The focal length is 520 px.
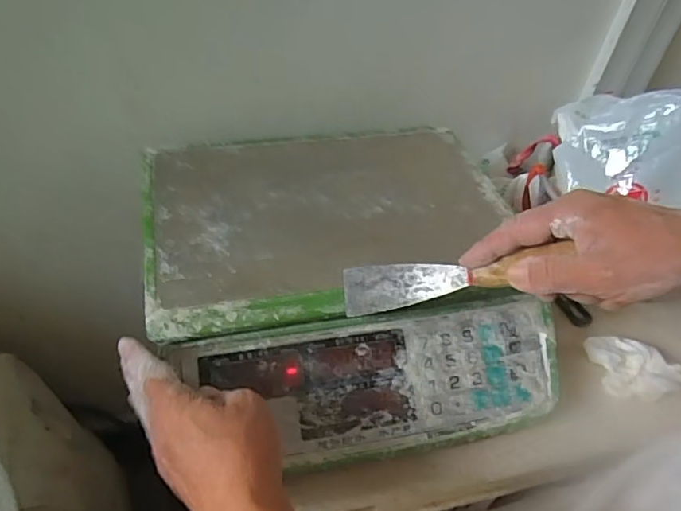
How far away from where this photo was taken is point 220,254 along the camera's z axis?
0.417 m

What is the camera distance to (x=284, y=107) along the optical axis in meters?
0.593

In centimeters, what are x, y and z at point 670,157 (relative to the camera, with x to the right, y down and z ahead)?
(31.4, -9.4, 51.4)

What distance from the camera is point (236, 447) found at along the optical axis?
277mm

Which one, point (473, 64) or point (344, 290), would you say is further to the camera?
point (473, 64)

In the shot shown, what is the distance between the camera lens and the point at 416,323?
1.387 ft

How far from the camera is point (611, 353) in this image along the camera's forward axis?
49.7 centimetres

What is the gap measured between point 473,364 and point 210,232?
0.240 metres

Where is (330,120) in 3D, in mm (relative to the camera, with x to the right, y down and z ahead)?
(-12, -162, 629)

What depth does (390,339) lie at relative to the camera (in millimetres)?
415

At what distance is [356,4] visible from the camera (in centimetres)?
50.8

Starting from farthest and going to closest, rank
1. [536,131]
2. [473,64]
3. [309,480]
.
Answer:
[536,131] → [473,64] → [309,480]

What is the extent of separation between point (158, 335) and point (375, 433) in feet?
0.576

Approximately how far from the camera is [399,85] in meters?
0.619

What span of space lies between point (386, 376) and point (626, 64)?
1.670 feet

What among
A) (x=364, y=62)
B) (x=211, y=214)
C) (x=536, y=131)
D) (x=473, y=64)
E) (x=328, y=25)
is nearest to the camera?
(x=211, y=214)

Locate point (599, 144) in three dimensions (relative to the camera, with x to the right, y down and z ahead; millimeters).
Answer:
(259, -111, 536)

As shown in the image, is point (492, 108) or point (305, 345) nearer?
point (305, 345)

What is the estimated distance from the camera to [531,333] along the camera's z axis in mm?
443

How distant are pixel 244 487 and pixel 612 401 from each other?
35.9 centimetres

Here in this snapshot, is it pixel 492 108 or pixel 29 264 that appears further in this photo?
pixel 492 108

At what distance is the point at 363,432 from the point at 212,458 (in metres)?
0.152
